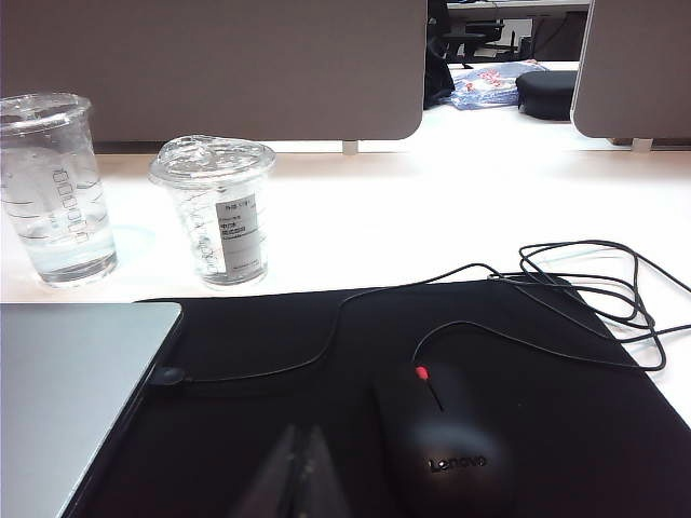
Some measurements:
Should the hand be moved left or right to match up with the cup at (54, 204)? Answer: left
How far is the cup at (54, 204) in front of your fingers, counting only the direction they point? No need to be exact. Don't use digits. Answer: eleven inches
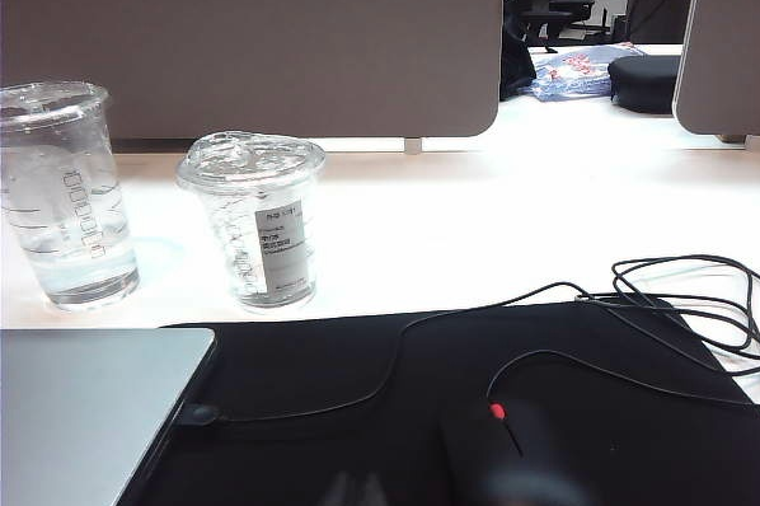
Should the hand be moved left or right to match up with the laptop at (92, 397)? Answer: left
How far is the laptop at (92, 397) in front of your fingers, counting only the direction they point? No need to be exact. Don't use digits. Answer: six inches
